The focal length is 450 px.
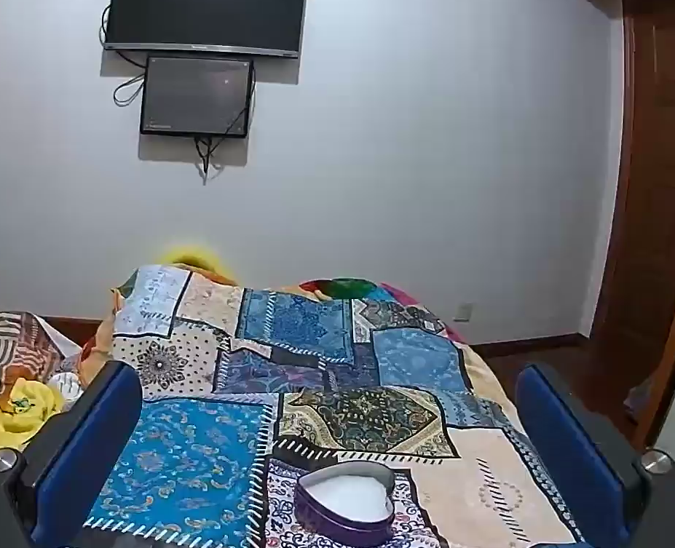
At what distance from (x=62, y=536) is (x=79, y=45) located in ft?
5.871

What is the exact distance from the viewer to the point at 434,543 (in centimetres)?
34.5

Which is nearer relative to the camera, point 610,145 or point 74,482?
point 74,482

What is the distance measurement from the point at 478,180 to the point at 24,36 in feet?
6.568

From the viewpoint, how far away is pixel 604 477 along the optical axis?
0.072 m

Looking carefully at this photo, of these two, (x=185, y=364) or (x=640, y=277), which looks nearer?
(x=185, y=364)

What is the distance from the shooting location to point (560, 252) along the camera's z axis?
2.111 m

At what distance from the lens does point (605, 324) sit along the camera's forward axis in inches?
81.68

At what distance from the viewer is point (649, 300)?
5.795 feet

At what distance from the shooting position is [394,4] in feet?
5.156

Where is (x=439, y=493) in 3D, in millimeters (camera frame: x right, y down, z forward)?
(114, 249, 453)

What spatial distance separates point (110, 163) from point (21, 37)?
67.0 centimetres

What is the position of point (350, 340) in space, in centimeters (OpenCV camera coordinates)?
(2.9, 15.0, 99.8)

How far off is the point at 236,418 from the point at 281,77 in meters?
1.369

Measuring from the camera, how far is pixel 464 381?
0.914 meters

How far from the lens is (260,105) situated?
156.2cm

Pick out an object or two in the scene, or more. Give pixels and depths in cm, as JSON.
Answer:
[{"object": "heart-shaped box", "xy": [346, 505], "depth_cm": 39.1}, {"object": "patchwork bedspread", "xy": [182, 469], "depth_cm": 42.4}]
